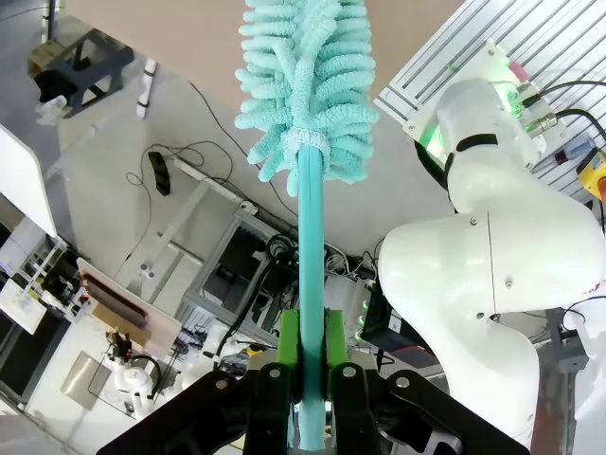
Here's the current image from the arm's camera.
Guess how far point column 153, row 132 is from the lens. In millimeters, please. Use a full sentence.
Point column 153, row 132 is at a depth of 1847 millimeters.
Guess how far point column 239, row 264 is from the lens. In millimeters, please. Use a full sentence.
Point column 239, row 264 is at a depth of 1907 millimeters.
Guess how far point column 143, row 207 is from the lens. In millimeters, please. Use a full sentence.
Point column 143, row 207 is at a depth of 2487 millimeters.
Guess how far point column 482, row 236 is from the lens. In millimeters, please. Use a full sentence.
Point column 482, row 236 is at a depth of 294 millimeters.
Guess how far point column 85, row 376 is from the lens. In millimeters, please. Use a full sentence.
Point column 85, row 376 is at a depth of 4646 millimeters.
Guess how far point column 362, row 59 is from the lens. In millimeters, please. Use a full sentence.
Point column 362, row 59 is at a depth of 132 millimeters.
